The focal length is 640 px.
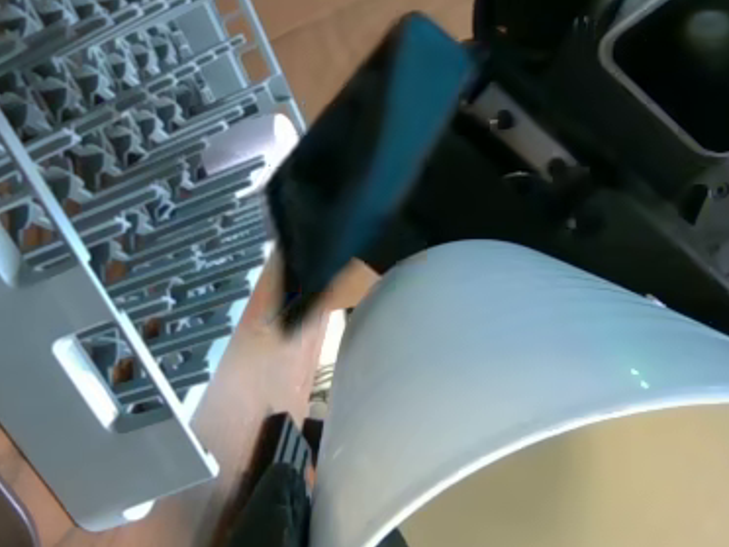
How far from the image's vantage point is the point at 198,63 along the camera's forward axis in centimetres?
68.0

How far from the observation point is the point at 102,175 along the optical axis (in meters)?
0.480

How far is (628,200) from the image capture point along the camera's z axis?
0.546 feet

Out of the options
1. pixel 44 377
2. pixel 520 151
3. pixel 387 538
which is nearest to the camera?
pixel 387 538

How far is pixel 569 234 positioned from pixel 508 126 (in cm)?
3.3

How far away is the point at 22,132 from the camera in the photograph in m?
0.408

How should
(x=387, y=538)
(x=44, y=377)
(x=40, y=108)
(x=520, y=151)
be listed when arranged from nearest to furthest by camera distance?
(x=387, y=538) → (x=520, y=151) → (x=44, y=377) → (x=40, y=108)

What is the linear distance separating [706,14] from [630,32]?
1.5cm

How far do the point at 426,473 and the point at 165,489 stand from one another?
0.330 meters

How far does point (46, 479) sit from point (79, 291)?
0.131 metres

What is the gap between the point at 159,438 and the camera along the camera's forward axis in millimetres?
338

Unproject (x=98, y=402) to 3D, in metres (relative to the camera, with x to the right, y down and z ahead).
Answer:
(-0.144, 0.070, 0.333)

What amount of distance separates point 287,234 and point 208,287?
411mm

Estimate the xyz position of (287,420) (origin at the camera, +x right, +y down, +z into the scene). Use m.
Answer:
(-0.083, 0.154, 0.664)

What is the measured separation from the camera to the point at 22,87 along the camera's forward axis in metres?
0.413

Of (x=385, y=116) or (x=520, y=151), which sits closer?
(x=385, y=116)

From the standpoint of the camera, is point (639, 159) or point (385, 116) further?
point (639, 159)

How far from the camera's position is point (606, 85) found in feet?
0.525

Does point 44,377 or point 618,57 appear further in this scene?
point 44,377

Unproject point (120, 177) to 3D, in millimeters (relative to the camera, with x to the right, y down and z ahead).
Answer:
(-195, -77, 492)

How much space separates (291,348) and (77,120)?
0.394 metres

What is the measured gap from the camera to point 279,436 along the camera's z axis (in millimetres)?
644

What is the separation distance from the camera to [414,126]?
131 millimetres
